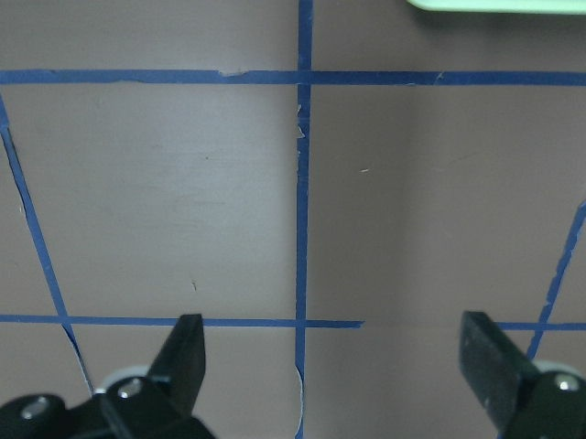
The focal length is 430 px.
* **closer to viewer the surface at column 25, row 211 vs the surface at column 447, row 38:** surface at column 447, row 38
* **camera proximity the surface at column 535, row 391 vs the surface at column 89, row 271:** surface at column 535, row 391
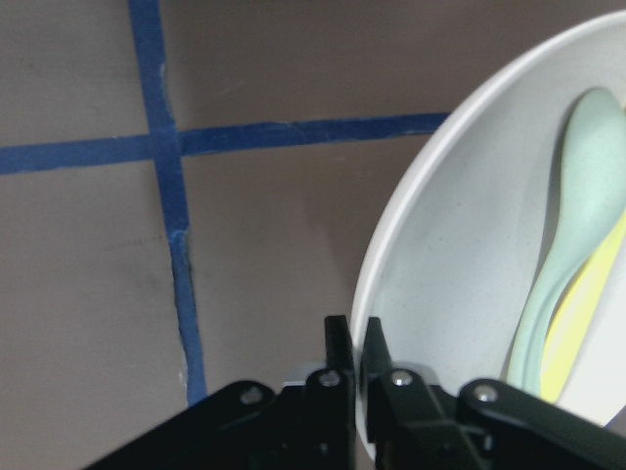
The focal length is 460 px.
* **closer to viewer the surface at column 91, row 297 vs the surface at column 561, row 96:** surface at column 561, row 96
* **camera proximity the surface at column 509, row 428 vs the surface at column 5, row 363:** surface at column 509, row 428
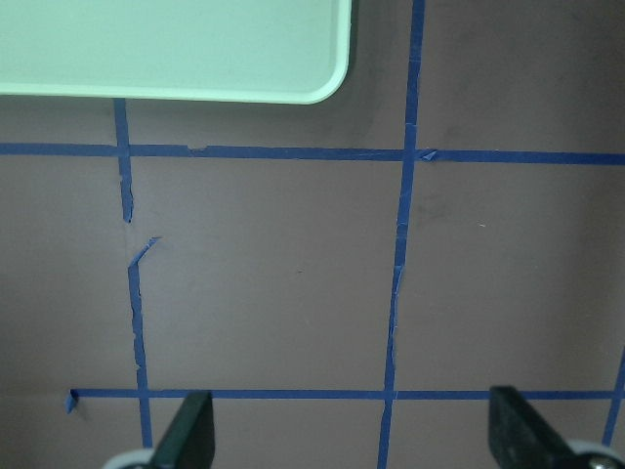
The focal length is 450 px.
* **camera proximity the surface at column 129, row 167 vs the surface at column 11, row 451:** surface at column 129, row 167
